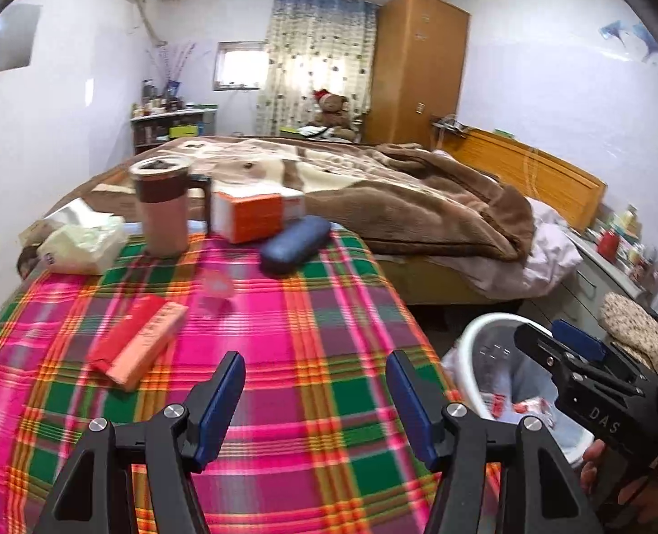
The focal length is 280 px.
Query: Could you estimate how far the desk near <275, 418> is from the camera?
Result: Its depth is about 20 centimeters.
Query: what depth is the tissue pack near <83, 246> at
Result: Roughly 27 centimeters.
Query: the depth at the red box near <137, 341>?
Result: The camera is 21 centimeters from the red box near <137, 341>.
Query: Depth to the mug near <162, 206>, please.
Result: 31 centimeters from the camera.
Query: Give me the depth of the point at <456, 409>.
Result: Its depth is about 7 centimeters.
